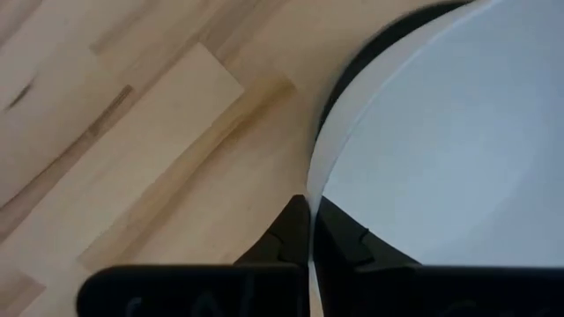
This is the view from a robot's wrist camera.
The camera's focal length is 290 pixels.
which farther the point at (99, 85) vs the point at (384, 146):
The point at (99, 85)
the dark grey bowl at (353, 61) observed depth:
20 centimetres
viewer distance to the point at (364, 238):
7 centimetres
closest between the point at (211, 260) and the point at (179, 57):
The point at (179, 57)
the point at (305, 217) distance to camera:
8 centimetres
the point at (266, 40) distance to camera:
18 centimetres
